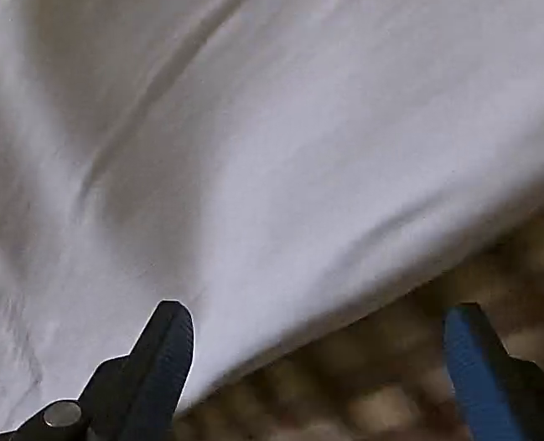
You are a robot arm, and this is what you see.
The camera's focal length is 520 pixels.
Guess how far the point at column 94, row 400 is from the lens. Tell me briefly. Depth: 88 millimeters.
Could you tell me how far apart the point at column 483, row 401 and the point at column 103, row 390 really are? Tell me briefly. Approximately 73 millimeters.
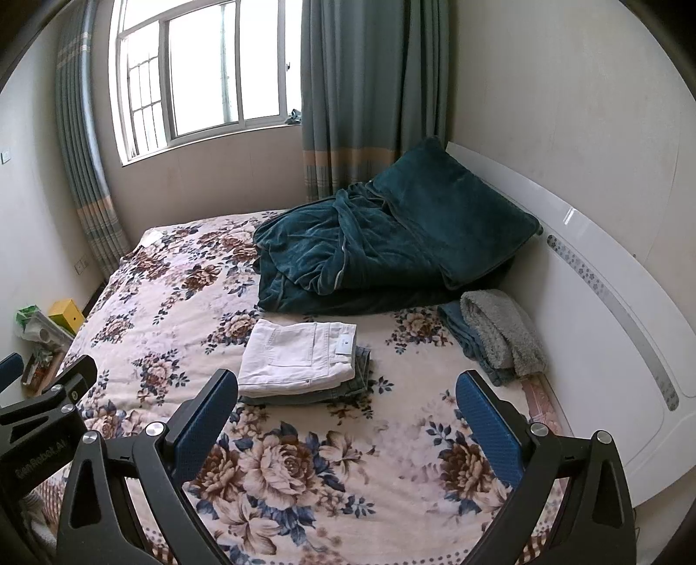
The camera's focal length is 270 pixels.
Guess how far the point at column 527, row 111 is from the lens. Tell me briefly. Depth: 684 millimeters.
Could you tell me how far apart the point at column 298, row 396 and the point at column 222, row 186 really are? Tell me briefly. Approximately 1543 millimeters.
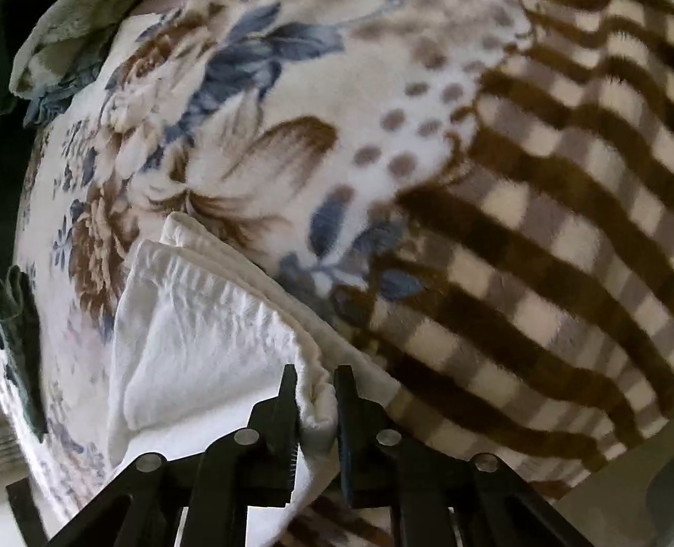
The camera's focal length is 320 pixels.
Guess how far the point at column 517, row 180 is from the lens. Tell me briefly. Depth: 106 millimeters.
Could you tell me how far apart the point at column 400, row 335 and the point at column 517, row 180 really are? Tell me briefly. Approximately 79 millimeters.
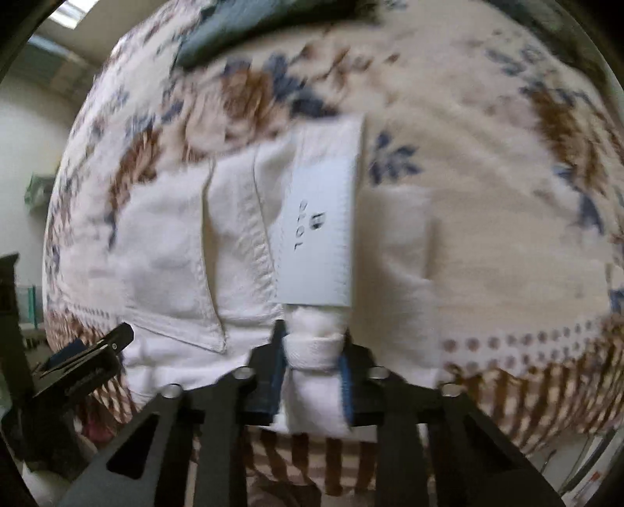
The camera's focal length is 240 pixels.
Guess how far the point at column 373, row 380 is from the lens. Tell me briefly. Depth: 75 millimeters.
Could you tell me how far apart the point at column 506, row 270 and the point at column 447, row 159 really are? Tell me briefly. Approximately 130 millimeters.
